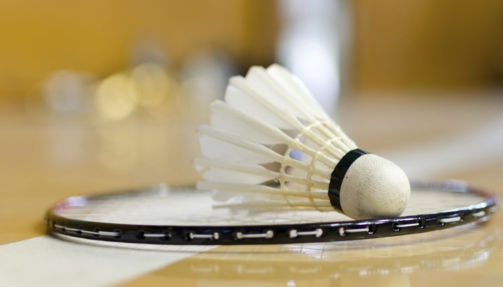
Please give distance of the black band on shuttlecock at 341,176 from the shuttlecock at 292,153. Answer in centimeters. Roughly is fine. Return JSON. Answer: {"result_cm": 6}
